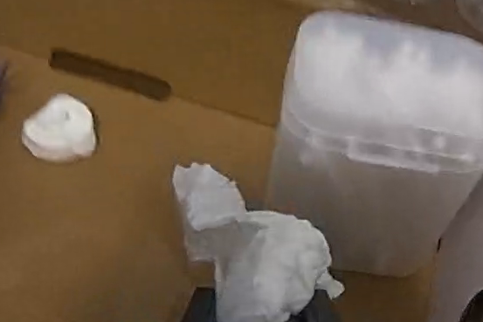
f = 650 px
1. Tap the white cap seen at [58, 129] on its side farthest from the crumpled white tissue seen at [259, 264]. Does it scoot right or left as the camera sees it?
[A] right [B] left
A
2. With the translucent cotton-swab box seen at [382, 133] in the right hand and the white cap seen at [58, 129] in the left, each pinched across its width, which hand has the larger gap between its fingers, right arm or left arm?
[A] left arm [B] right arm
B
3. In a depth map coloured red for near and blue for far, would the white cap seen at [58, 129] be bluer than the crumpled white tissue seen at [259, 264]?
[A] no [B] yes
B
4. Which would need a smaller patch of clear table to be put down, the translucent cotton-swab box seen at [382, 133] or the white cap seen at [58, 129]?
[A] the white cap [B] the translucent cotton-swab box
A
5. Would moving the gripper leftward in the image take it from the crumpled white tissue seen at [259, 264] toward the white cap seen at [58, 129]?
[A] yes [B] no
A
6. A time-of-flight sensor at the camera times light round trips. Which gives the shorter round trip: the white cap seen at [58, 129] or the crumpled white tissue seen at [259, 264]?
[A] the white cap [B] the crumpled white tissue
B
